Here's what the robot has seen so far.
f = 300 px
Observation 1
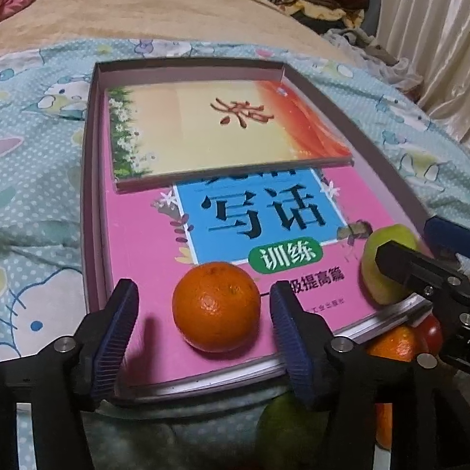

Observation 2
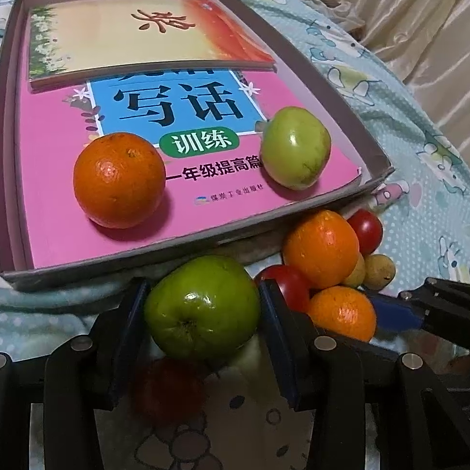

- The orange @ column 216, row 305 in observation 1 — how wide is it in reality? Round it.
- 4 cm.
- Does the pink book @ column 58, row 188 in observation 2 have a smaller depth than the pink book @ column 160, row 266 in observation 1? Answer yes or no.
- Yes.
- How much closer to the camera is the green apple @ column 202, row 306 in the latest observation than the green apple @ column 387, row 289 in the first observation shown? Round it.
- 5 cm.
